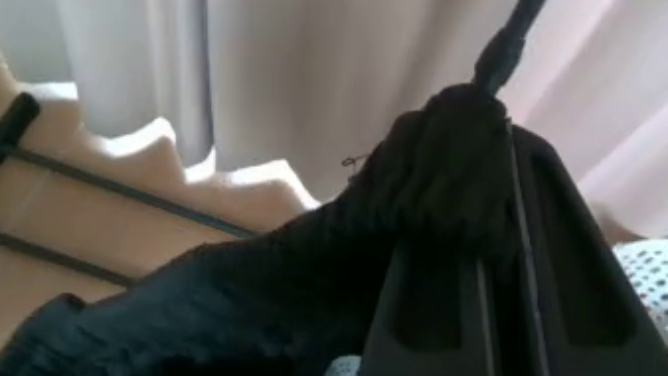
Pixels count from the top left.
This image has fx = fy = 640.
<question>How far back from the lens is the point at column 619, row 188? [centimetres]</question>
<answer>96.6 cm.</answer>
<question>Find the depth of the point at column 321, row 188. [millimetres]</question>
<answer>1273 mm.</answer>
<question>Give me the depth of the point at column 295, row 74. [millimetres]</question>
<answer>1066 mm.</answer>
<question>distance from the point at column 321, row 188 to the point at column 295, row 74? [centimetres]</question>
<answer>28.2 cm.</answer>
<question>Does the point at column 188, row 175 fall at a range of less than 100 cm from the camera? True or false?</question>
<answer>False.</answer>
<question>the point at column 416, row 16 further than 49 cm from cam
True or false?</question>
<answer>True.</answer>
